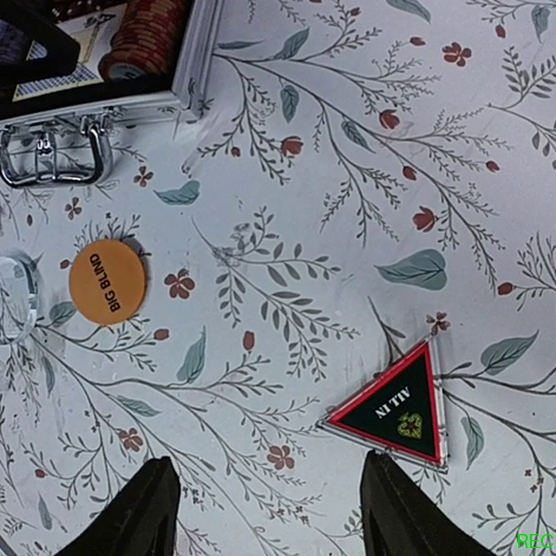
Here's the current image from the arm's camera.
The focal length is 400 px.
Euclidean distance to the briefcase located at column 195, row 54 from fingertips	8 inches.
